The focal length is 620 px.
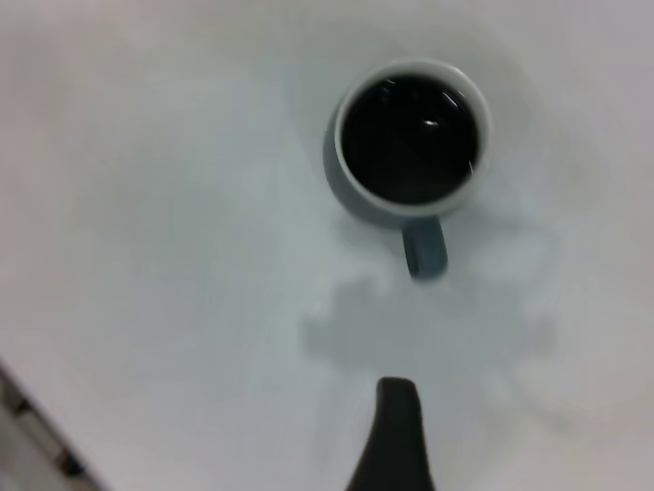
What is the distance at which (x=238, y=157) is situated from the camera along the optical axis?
0.416 metres

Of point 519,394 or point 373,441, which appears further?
point 519,394

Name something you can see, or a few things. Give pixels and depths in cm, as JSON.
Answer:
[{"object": "cup", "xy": [353, 189], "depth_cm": 33.5}]

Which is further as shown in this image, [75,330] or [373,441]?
[75,330]

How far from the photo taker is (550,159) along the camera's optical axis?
414mm

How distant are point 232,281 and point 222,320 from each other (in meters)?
0.027

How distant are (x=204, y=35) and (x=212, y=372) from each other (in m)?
0.226

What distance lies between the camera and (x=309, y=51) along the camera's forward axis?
41.4 cm

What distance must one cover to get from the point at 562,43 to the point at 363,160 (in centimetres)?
16.2

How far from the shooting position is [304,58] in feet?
1.359

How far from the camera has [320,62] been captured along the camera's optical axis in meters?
0.414

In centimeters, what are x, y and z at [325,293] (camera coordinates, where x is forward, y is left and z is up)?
(41.8, -0.3, -2.9)

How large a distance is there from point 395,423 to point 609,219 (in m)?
0.362

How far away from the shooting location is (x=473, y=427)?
41.9 cm

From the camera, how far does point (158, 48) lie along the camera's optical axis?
1.369 feet

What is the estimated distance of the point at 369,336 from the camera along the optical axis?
418 millimetres

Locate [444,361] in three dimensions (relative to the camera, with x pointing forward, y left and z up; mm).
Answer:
(418, -82, -74)

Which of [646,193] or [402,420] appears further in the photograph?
[646,193]
